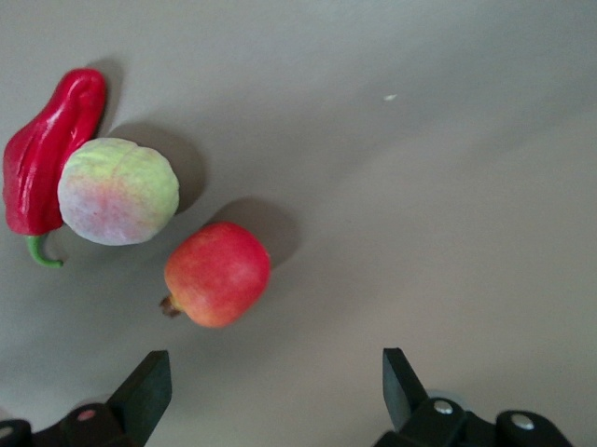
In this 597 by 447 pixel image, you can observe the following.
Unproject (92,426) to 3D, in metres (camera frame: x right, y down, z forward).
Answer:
(-0.057, 0.055, 0.098)

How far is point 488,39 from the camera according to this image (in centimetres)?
24.3

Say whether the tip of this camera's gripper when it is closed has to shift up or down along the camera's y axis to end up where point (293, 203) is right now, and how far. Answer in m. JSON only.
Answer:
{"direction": "up", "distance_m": 0.077}

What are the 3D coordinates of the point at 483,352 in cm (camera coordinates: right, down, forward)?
(18.8, 13.1, 36.8)

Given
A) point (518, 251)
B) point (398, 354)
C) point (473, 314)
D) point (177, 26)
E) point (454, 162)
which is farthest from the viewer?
point (473, 314)

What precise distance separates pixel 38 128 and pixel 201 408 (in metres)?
0.317

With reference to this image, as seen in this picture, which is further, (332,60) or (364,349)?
(364,349)

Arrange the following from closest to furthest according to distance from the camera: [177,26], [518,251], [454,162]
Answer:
[177,26], [454,162], [518,251]

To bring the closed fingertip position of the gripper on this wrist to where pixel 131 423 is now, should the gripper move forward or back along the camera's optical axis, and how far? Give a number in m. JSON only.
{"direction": "back", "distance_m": 0.049}

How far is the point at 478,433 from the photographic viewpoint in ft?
0.325

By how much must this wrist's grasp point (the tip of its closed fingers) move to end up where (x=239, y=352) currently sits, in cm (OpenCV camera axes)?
(-5.1, 6.8, 19.7)

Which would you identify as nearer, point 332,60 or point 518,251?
point 332,60

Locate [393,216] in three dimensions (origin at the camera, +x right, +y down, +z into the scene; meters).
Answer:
(0.077, -0.007, 0.299)

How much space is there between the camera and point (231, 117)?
0.860 feet

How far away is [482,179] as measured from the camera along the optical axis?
0.286 meters

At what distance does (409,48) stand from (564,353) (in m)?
0.347

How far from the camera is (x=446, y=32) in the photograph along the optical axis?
24.1 cm

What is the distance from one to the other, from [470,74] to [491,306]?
214 millimetres

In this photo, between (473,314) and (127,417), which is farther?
(473,314)

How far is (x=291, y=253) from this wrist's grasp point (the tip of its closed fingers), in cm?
15.3

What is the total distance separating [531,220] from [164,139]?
1.000ft

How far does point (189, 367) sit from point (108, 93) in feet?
0.875

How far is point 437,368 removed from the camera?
37.7cm

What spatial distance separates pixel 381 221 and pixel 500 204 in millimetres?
99

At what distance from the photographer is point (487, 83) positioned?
0.255 meters

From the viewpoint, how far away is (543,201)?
29.6cm

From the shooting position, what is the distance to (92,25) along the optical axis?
9.27 inches
